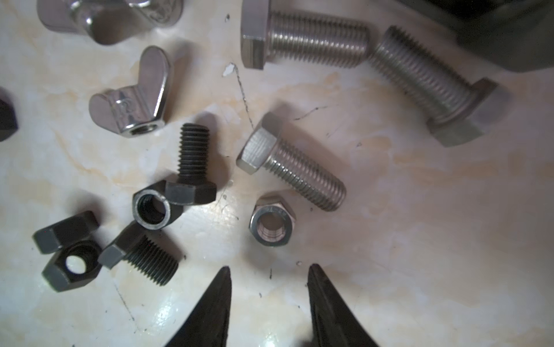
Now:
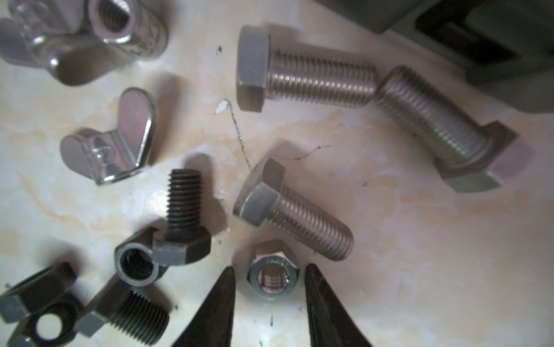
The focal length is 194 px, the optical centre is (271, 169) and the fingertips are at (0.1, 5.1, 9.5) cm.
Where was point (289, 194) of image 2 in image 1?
[286, 146]
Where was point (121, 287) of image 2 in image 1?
[137, 229]
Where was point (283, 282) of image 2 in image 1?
[281, 233]
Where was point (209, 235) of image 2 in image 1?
[215, 187]
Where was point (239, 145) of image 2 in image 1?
[243, 106]
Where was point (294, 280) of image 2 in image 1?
[290, 230]
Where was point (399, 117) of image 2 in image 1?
[390, 75]
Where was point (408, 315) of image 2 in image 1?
[401, 274]
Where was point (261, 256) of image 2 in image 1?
[260, 206]
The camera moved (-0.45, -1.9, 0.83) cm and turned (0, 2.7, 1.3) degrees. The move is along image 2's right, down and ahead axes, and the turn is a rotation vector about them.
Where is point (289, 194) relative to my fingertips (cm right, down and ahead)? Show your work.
In image 1: (286, 146)
Lens distortion: small
Without the rotation = (286, 146) rotated by (0, -2.7, -1.3) degrees = (276, 146)
Disparity in y = 146 − 194 = -48 px
Pixels from centre = 146 − 169 = -23 px
Depth = (focal length × move down − pixels from centre × move ahead) ÷ disparity = (194 × (-1.9) − (-23) × 0.83) ÷ (-48) = (-368.6 − (-19.09)) ÷ (-48) = -349.51 ÷ (-48) = 7.3 cm
Right of the camera = (x − centre x) × depth ÷ focal length = (289 − 271) × 7.3 ÷ 194 = 0.7 cm
Down from the camera = (y − centre y) × depth ÷ focal length = (194 − 169) × 7.3 ÷ 194 = 0.9 cm
From the fingertips = (right, down, depth) − fingertips = (0.7, 0.9, 7.3) − (0.1, 5.1, 9.5) = (0.6, -4.2, -2.2) cm
Between the fingers? no
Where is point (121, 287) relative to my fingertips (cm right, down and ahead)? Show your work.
In image 1: (137, 229)
Lens distortion: small
Without the rotation = (137, 229) rotated by (0, -2.7, -1.3) degrees = (125, 234)
Disparity in y = 234 − 287 = -53 px
Pixels from centre = 234 − 169 = 65 px
Depth = (focal length × move down − pixels from centre × move ahead) ÷ disparity = (194 × (-1.9) − 65 × 0.83) ÷ (-53) = (-368.6 − 53.95) ÷ (-53) = -422.55 ÷ (-53) = 8.0 cm
Right of the camera ≈ -6.2 cm
Down from the camera ≈ 4.5 cm
From the fingertips = (right, down, depth) − fingertips = (-6.2, 4.5, 8.0) − (0.1, 5.1, 9.5) = (-6.3, -0.6, -1.5) cm
Between the fingers? no
